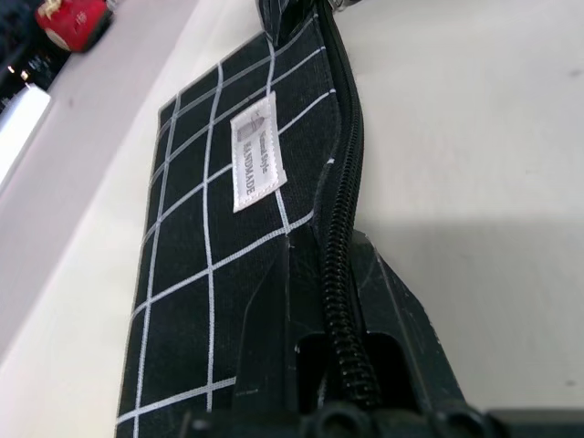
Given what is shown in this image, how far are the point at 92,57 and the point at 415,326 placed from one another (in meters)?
0.617

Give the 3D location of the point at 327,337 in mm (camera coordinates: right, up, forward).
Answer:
(6, -21, 63)

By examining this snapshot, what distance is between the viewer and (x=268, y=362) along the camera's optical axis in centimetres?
6.0

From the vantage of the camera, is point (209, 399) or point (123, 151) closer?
point (209, 399)

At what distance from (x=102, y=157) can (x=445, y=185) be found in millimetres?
306

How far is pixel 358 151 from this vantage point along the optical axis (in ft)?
0.364

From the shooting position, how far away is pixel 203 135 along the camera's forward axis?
18.0cm

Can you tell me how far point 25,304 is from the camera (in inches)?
11.02

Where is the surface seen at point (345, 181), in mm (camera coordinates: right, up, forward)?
(14, 10, 98)

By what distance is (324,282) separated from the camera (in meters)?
0.070

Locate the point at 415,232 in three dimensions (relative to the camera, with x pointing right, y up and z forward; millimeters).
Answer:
(39, -4, 114)

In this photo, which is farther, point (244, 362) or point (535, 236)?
point (535, 236)

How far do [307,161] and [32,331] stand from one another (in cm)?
24.8

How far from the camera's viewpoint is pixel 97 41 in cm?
55.1

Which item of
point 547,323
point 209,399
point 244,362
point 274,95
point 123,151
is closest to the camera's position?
point 244,362

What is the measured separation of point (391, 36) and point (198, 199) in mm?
111

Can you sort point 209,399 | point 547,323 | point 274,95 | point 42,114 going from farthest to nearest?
1. point 42,114
2. point 274,95
3. point 209,399
4. point 547,323

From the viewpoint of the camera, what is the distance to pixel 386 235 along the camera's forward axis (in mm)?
119

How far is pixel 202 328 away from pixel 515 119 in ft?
0.403

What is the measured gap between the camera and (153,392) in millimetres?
123

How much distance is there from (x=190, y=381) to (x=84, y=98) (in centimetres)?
46.3

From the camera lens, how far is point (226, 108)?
0.179 meters

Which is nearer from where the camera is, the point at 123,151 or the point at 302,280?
the point at 302,280
